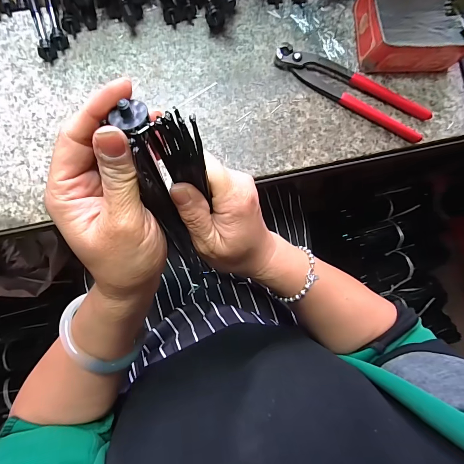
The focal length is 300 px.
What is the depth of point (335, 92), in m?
0.347
